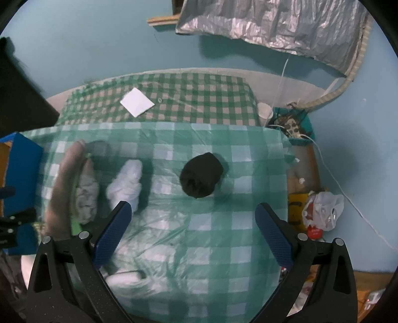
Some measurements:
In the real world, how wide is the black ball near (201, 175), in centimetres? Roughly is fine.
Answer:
roughly 6 cm
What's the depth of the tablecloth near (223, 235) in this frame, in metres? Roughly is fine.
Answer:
Roughly 0.22 m from the viewpoint.
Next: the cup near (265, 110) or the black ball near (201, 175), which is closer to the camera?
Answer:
Going with the black ball.
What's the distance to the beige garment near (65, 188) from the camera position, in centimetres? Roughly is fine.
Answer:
It's 19 cm away.
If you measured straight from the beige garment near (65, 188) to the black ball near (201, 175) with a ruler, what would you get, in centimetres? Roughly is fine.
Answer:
They're about 23 cm apart.
